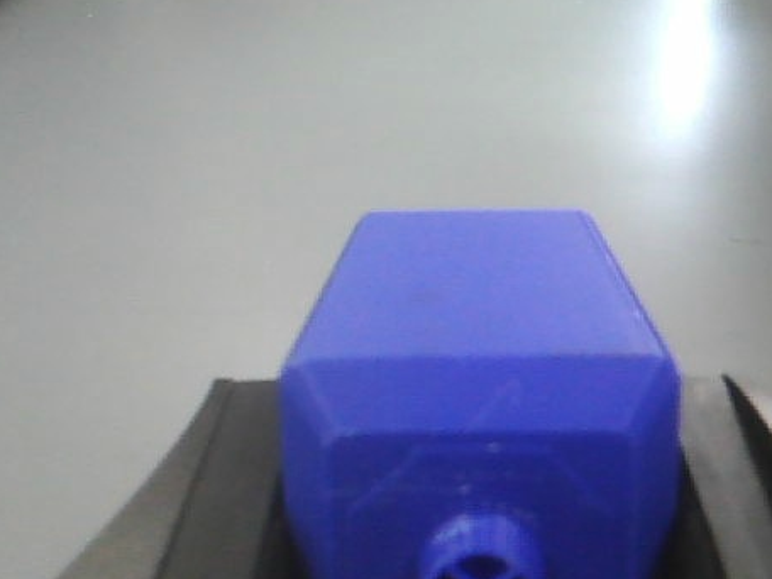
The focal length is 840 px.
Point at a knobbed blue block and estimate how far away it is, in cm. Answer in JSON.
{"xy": [481, 378], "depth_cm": 8.3}
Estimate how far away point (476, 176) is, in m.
1.839
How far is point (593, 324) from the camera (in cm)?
9.1
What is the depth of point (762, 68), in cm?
218.9
